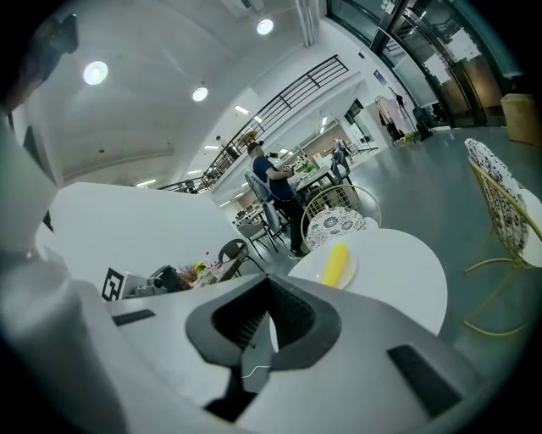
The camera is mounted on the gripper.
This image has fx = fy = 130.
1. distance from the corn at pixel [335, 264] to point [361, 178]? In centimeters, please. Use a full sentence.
As the crow flies, the corn at pixel [335, 264] to point [361, 178] is 330.4 centimeters.
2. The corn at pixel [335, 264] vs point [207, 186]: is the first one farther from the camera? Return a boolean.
False
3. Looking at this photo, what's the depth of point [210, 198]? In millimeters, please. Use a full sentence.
The estimated depth of point [210, 198] from the camera is 4028 millimeters.
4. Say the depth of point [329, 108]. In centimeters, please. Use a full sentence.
The depth of point [329, 108] is 384.1 centimeters.
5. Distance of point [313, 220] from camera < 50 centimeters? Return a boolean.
False
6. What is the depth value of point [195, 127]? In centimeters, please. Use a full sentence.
From where the picture was taken, point [195, 127] is about 395.4 centimeters away.
